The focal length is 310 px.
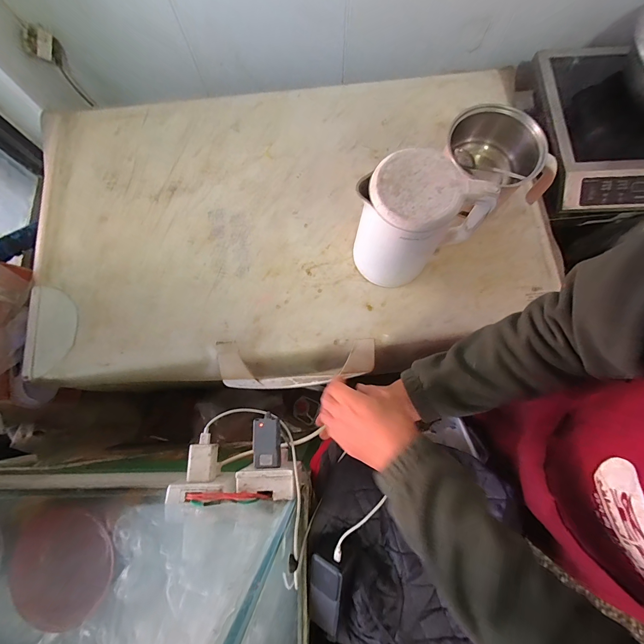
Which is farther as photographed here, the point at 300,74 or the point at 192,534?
the point at 300,74

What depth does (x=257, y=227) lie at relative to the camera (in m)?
0.674

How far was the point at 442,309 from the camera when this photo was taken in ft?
2.081

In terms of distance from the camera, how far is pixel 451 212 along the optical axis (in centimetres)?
43.4

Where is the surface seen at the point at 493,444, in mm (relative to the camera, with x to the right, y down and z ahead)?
(366, 263, 673)

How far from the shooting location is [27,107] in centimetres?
78.9

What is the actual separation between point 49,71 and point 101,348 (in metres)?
0.779

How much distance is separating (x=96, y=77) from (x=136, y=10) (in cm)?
24.5

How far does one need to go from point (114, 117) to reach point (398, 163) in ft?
2.379

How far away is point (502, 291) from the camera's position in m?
0.647

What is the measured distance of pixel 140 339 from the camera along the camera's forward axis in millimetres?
625

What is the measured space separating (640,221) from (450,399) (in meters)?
0.785

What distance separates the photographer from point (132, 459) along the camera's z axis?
0.757 meters

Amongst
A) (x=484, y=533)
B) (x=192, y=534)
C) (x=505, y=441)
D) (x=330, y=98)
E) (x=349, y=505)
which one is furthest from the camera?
(x=330, y=98)

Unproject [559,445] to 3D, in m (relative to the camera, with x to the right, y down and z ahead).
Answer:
(0.306, 0.160, 0.406)

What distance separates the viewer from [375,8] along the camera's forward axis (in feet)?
2.562

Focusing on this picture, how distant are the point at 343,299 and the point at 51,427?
0.786 m

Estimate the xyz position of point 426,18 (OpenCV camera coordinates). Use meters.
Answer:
(0.259, -0.752, 0.778)

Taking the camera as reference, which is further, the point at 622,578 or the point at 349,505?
the point at 349,505

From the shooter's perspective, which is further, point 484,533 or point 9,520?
point 9,520

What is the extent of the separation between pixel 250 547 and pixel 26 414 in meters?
0.652

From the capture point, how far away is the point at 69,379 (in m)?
0.649

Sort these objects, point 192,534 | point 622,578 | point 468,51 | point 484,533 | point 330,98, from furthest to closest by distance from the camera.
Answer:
point 468,51, point 330,98, point 192,534, point 622,578, point 484,533
